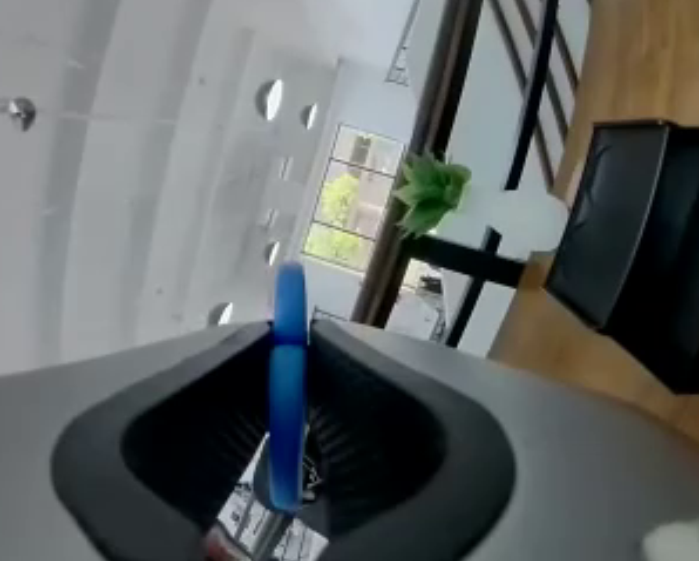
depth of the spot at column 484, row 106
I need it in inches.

78.9 in.

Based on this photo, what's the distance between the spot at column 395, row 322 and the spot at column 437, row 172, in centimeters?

675.4 cm.

